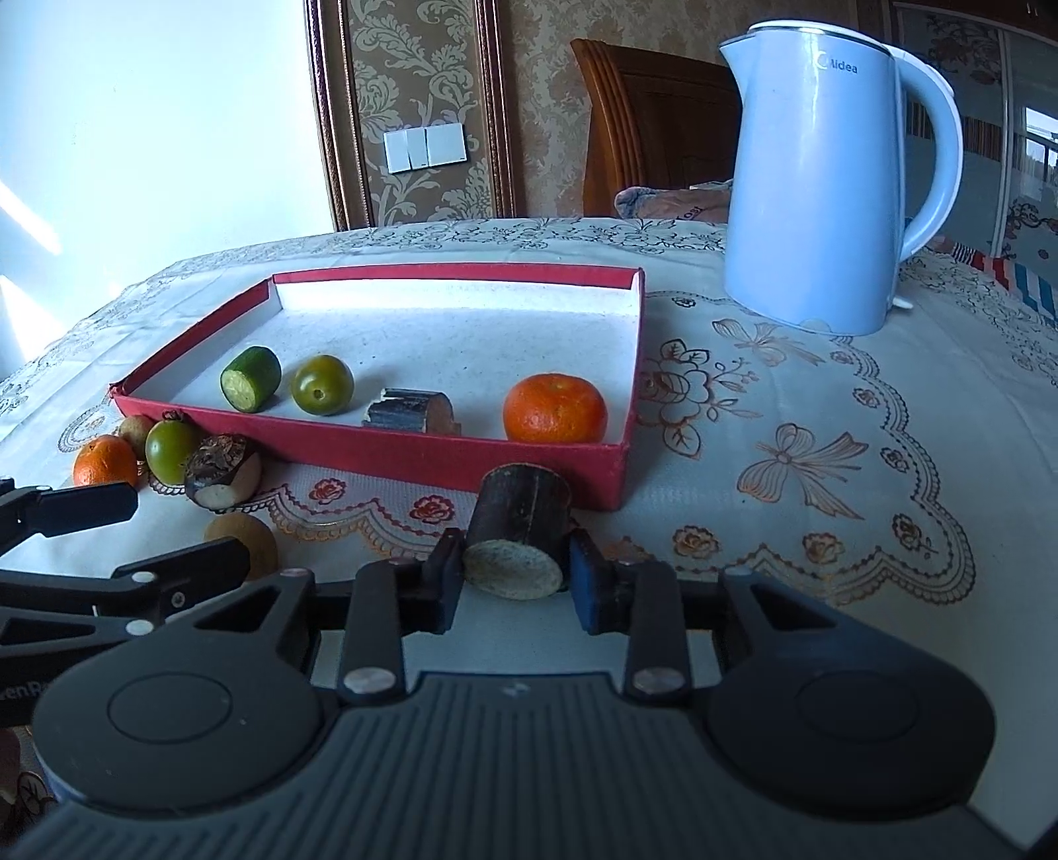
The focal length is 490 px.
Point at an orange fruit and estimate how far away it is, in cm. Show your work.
Position in the image: (549, 407)
Opposite edges: (503, 408), (606, 408)
Size in pixels = 606 - 503 = 103 px
Actual size ≈ 4.4 cm
Depth = focal length · actual size / size in pixels = 490 · 4.4 / 103 = 20.9 cm
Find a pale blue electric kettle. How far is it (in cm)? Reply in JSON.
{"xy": [817, 234], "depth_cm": 28.3}
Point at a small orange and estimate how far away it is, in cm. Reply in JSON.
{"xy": [108, 458], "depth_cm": 20.1}
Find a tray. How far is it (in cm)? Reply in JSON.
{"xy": [461, 329], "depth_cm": 33.1}
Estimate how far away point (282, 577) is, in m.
0.08
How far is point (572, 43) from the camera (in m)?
0.97
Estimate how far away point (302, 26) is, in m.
0.67
